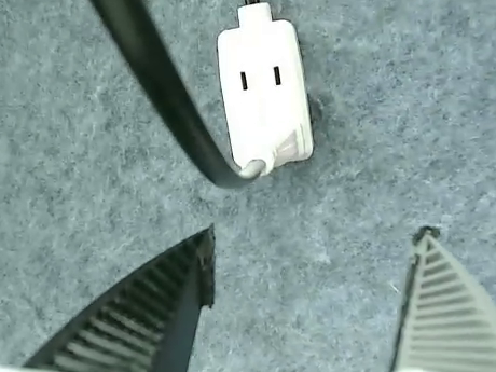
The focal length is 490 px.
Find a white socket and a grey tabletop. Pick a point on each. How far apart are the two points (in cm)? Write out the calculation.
White socket: at (262, 96), depth ≈ 17.2 cm
Grey tabletop: at (449, 37), depth ≈ 17.7 cm
Difference in the image plane ≈ 7.1 cm
Depth difference = 17.7 − 17.2 = 0.5 cm
Total distance = √(difference in the image plane² + depth difference²) = √(7.1² + 0.5²) = 7.1 cm
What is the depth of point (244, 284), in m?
0.210
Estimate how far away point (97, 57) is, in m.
0.197
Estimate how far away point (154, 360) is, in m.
0.086
